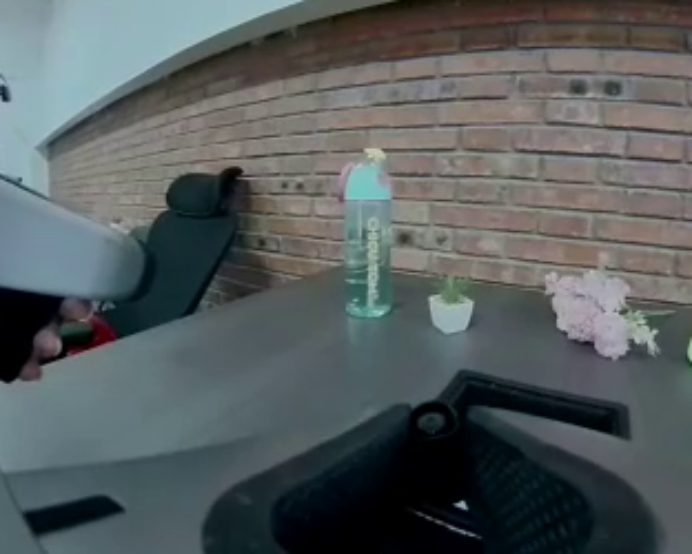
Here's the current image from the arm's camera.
How far off is the pen holder @ (546, 404) from the black marker @ (433, 422)?
Answer:
About 8.0 centimetres, straight-line.
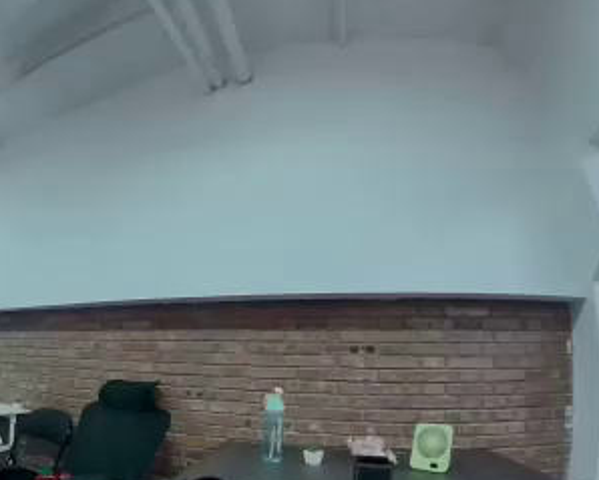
How far off is pixel (477, 428) from pixel (392, 252)?
Answer:
About 87.4 centimetres, straight-line.
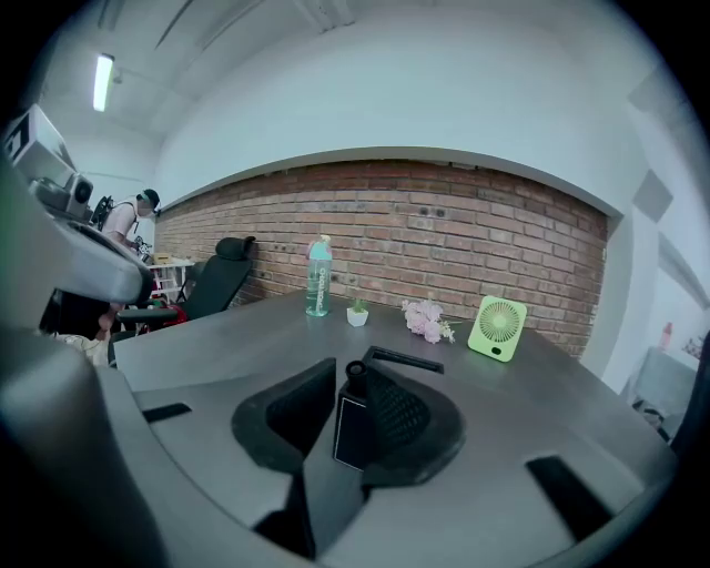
How far off is pixel (338, 436) from the black marker @ (350, 430)?
Answer:
About 1.8 centimetres, straight-line.
